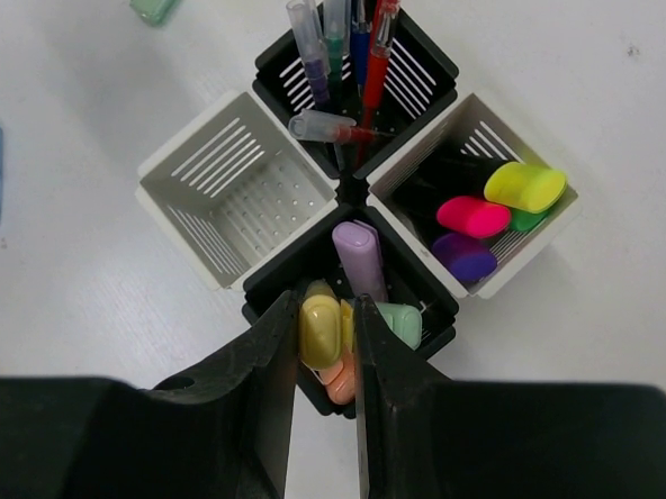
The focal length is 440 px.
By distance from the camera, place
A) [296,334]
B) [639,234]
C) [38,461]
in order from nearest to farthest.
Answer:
[38,461], [296,334], [639,234]

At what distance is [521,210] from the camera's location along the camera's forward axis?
0.223 m

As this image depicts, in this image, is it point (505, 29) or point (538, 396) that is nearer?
point (538, 396)

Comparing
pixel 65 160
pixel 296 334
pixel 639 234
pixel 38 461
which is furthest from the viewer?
pixel 65 160

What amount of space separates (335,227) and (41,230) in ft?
0.849

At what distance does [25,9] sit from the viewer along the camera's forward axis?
0.360 m

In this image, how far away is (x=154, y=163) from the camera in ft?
0.756

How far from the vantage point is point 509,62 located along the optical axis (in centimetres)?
32.6

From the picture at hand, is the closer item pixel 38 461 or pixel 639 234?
pixel 38 461

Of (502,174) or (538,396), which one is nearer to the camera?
(538,396)

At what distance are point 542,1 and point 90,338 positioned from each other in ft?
1.406

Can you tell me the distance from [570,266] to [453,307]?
15.1cm

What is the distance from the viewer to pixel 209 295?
331 mm

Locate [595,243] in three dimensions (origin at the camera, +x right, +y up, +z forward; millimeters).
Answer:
(190, 4, 312)

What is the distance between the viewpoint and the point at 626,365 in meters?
0.304

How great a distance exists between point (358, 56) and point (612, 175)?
0.209m

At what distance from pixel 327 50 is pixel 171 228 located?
12.6 cm

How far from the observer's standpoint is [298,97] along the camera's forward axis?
0.833ft

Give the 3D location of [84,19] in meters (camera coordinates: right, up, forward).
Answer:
(-0.200, 0.186, 0.356)

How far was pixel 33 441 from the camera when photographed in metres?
0.032

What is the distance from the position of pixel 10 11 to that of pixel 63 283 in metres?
0.228

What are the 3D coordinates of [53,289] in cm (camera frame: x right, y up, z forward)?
(-21.4, -3.1, 34.1)

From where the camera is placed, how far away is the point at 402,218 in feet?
1.040
